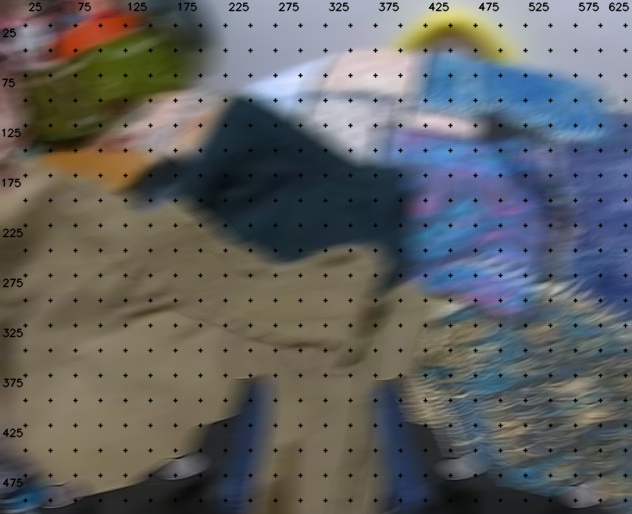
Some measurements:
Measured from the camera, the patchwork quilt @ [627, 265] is 28.7 centimetres away.
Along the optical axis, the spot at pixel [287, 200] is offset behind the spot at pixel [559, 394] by 13.6 centimetres.
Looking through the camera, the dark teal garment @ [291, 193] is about 30.9 centimetres away.
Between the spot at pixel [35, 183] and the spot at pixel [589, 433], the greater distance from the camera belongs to the spot at pixel [35, 183].
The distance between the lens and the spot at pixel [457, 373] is 18.5 centimetres.
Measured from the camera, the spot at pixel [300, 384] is 17.6 centimetres away.
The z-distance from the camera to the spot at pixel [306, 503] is 13.4 centimetres.
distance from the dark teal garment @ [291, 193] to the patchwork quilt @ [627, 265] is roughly 30.1 centimetres
